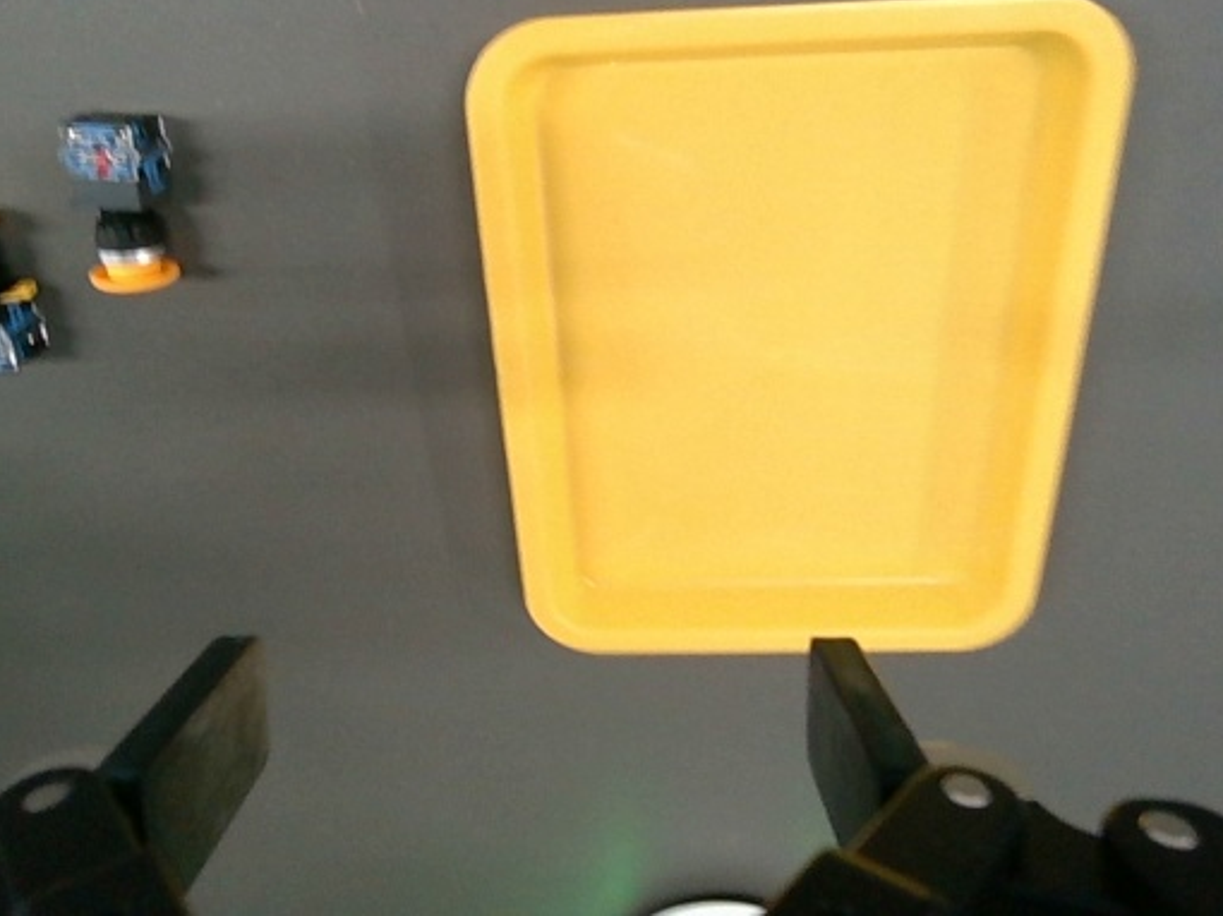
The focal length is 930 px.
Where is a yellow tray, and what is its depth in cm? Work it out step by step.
Pixel: (794, 238)
Endpoints: (494, 346), (1088, 316)
Apparent size = sqrt((1088 - 494)**2 + (346 - 316)**2) = 595 px
True size ~ 26.6 cm
Distance = focal length * true size / apparent size = 930 * 26.6 / 595 = 41.6 cm
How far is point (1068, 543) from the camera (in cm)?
49.7
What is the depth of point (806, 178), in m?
0.42
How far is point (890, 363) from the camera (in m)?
0.45
